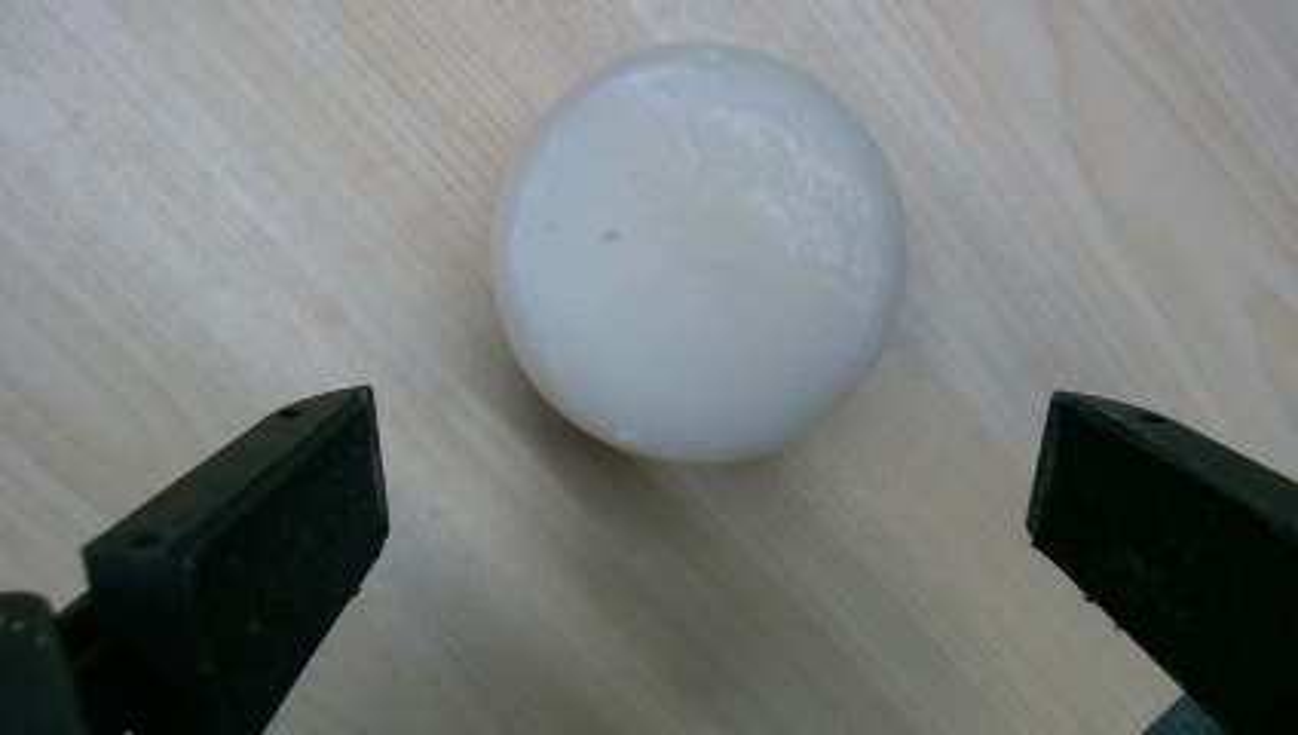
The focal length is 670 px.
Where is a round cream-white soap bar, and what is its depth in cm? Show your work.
Location: (699, 267)
Opposite edges: (607, 440), (793, 68)
Size in the image = sqrt((793 - 607)^2 + (440 - 68)^2) = 416 px
Real size: about 6.3 cm
Distance = focal length * real size / size in the image = 670 * 6.3 / 416 = 10.1 cm
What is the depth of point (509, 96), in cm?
13.0
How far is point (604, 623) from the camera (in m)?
0.137
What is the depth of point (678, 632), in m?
0.139
